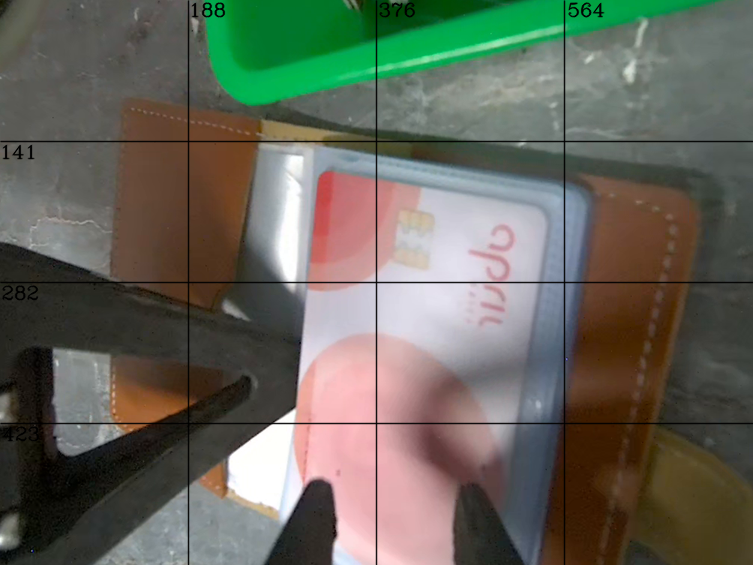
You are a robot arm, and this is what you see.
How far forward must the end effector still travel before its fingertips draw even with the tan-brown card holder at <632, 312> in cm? 1.1
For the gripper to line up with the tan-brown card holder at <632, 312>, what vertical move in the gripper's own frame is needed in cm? up by 3.3
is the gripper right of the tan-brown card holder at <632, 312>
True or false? false
